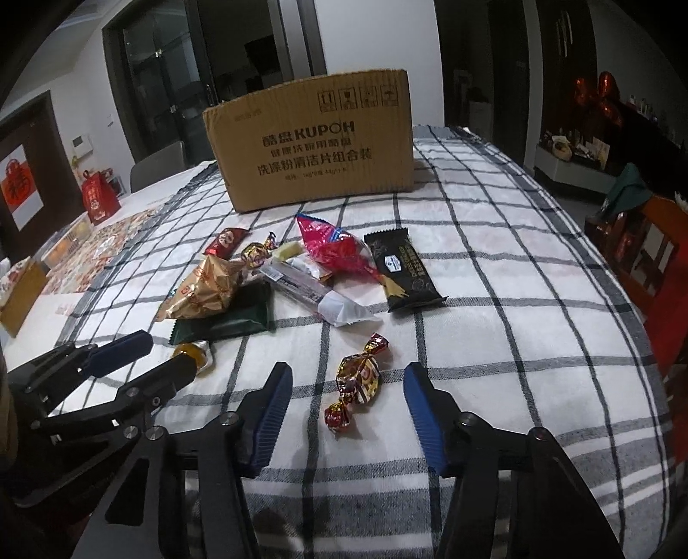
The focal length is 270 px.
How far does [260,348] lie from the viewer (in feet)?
0.577

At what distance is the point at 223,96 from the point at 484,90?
3.613 meters

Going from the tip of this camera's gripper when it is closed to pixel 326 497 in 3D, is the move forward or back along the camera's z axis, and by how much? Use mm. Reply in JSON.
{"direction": "back", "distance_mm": 25}

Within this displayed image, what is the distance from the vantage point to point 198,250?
11.26 inches

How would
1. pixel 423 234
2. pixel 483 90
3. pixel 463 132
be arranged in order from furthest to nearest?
pixel 483 90 > pixel 463 132 > pixel 423 234

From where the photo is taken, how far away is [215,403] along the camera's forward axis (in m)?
0.148

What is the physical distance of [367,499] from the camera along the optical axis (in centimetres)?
10.2

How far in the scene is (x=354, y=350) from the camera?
16.5cm

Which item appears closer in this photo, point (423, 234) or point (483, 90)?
point (423, 234)

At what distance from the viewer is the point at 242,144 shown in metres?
0.253

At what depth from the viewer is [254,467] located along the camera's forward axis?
61mm

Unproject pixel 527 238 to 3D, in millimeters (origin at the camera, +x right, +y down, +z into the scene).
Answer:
(182, -59, 219)

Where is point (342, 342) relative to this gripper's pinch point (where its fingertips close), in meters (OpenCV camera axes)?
(-0.004, -0.006, 0.042)

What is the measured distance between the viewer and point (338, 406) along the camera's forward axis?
0.436ft

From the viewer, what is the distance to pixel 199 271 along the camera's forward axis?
17.0cm

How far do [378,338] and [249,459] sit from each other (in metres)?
0.109

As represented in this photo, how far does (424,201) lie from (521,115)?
285.6 cm

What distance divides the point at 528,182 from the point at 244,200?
0.408m

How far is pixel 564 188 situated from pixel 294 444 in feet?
8.738

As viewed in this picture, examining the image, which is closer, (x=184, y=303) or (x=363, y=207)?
(x=184, y=303)

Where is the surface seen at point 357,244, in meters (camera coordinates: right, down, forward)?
(0.007, -0.040, 0.199)

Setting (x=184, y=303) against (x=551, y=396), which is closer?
(x=551, y=396)

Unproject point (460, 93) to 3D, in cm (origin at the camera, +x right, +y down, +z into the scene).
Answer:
(145.7, -261.8, 244.8)

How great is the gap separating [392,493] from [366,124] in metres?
0.311

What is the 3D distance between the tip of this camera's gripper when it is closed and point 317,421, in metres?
0.039

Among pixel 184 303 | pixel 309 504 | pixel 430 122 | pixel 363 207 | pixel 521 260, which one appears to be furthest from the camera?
pixel 430 122

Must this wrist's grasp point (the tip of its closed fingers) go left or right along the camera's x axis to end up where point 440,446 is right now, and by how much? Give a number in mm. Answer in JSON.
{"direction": "right", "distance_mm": 27}
